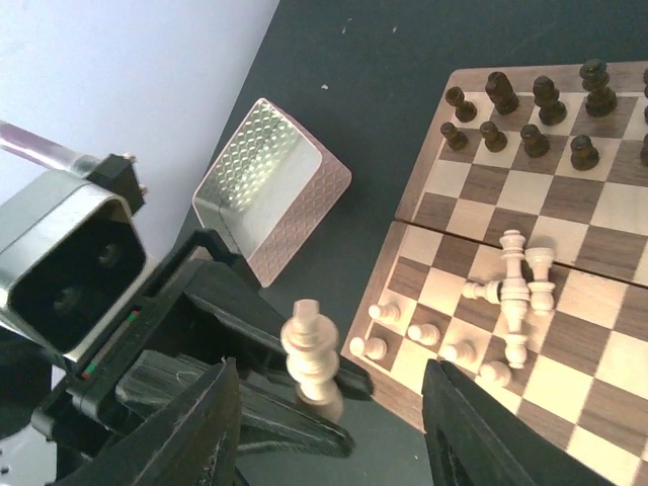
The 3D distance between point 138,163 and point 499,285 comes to 586 millimetres.
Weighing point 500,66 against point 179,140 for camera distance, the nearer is point 500,66.
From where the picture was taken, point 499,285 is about 263 millimetres away.
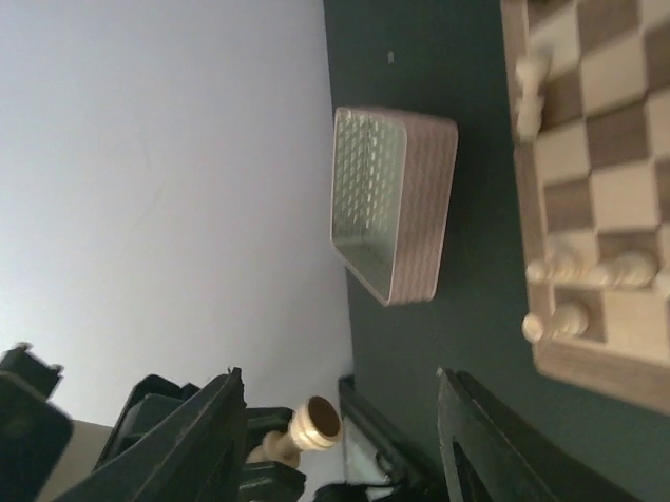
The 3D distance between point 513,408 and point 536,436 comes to 292 millimetres.
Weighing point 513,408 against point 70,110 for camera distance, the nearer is point 513,408.
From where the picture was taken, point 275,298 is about 686 millimetres away.
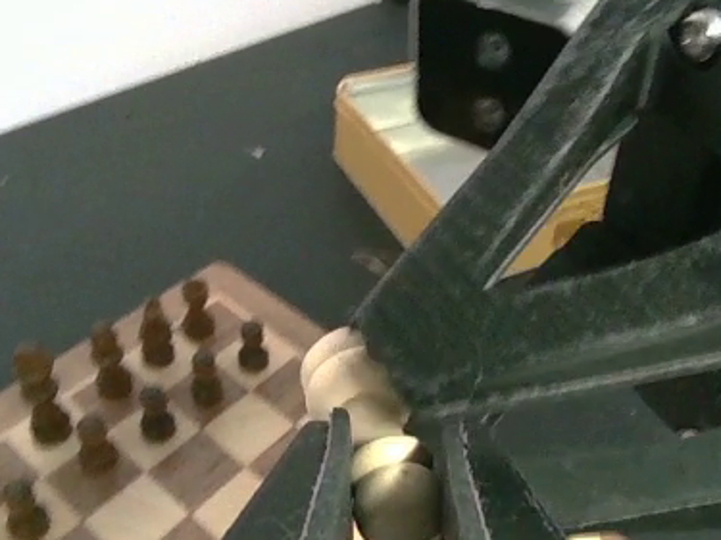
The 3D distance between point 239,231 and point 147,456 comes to 192 millimetres.
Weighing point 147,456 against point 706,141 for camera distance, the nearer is point 706,141.
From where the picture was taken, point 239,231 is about 502 millimetres away.
